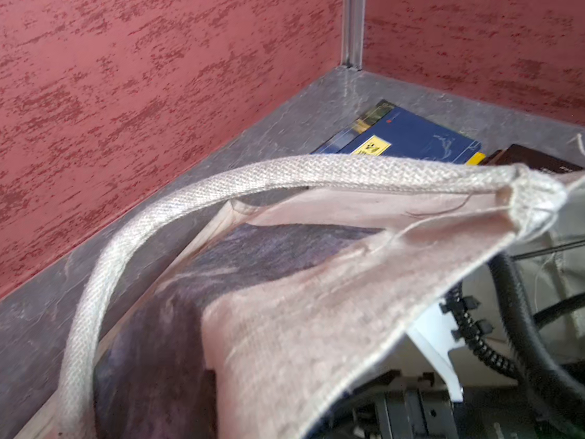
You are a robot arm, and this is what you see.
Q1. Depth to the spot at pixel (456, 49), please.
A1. About 74.0 cm.

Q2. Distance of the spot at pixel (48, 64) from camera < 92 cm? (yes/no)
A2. Yes.

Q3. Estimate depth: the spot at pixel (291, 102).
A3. About 73.9 cm.

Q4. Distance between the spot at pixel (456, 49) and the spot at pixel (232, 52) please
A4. About 44.0 cm.

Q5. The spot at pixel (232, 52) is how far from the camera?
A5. About 60.3 cm.

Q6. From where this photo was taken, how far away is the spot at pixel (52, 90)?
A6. About 40.2 cm.

